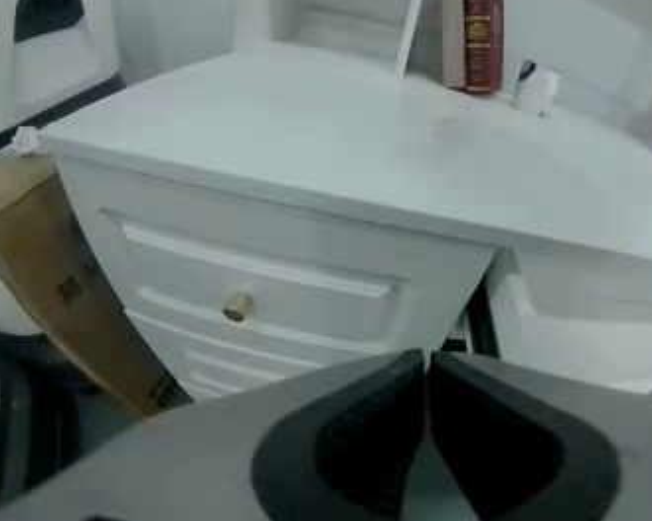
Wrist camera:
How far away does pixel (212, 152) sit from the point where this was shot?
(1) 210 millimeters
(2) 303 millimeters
(1)
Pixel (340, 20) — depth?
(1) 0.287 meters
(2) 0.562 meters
(2)
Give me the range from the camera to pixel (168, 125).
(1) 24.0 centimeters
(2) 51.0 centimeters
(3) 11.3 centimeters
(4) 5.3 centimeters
(1)
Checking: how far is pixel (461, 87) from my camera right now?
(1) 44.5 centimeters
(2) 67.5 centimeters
(1)
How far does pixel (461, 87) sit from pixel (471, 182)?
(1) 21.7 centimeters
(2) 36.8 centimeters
(2)
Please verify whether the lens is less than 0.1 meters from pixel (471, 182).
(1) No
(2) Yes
(1)
